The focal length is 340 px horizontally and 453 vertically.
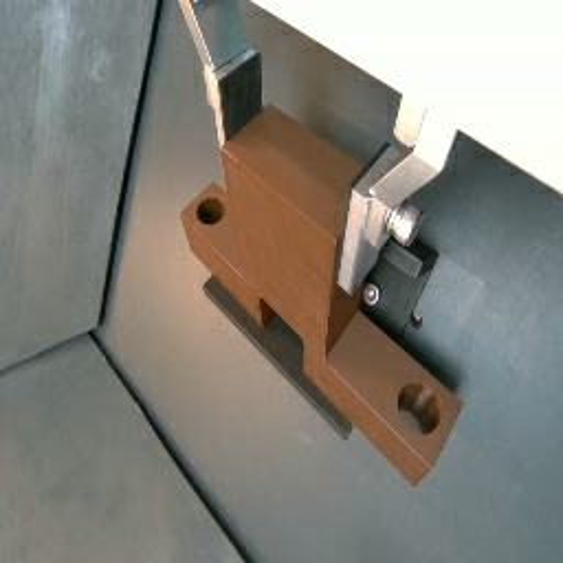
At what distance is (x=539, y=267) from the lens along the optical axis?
164 millimetres

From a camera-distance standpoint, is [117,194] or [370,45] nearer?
[370,45]

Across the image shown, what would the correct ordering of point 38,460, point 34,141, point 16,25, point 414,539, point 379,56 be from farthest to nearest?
1. point 38,460
2. point 34,141
3. point 16,25
4. point 414,539
5. point 379,56

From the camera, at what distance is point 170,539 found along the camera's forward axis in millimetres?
292

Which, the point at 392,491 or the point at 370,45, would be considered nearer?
the point at 370,45

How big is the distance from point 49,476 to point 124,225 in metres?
0.195

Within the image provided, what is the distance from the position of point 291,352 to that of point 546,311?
0.132m

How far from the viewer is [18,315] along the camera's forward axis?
14.06 inches

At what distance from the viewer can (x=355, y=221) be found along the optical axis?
108 mm

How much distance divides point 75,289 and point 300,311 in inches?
11.48

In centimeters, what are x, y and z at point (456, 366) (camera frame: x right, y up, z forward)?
(10.0, -3.5, 18.7)

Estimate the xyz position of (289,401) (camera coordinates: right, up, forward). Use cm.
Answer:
(1.0, -6.6, 25.1)

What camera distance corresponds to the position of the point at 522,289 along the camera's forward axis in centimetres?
16.8

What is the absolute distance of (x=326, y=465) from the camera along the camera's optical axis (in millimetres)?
238

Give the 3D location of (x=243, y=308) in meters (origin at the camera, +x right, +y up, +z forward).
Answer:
(-0.021, -0.014, 0.228)

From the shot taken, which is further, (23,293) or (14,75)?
(23,293)

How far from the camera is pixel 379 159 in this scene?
10.7cm

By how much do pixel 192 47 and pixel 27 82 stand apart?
0.147 metres

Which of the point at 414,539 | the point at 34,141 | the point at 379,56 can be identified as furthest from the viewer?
the point at 34,141

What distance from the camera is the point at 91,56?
0.289m

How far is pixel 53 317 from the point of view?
36.2 centimetres

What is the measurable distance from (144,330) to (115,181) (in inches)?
4.40

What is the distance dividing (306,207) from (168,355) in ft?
0.780
